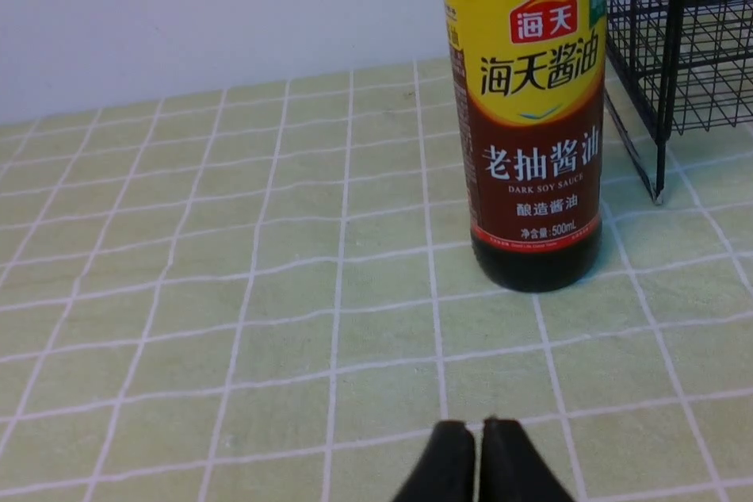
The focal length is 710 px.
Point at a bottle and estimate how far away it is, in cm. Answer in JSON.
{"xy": [526, 42], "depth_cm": 25.7}
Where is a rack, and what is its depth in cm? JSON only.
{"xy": [728, 86], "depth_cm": 45.8}
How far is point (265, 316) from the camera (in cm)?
35.2
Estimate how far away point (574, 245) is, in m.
0.33
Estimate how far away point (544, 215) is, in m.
0.31
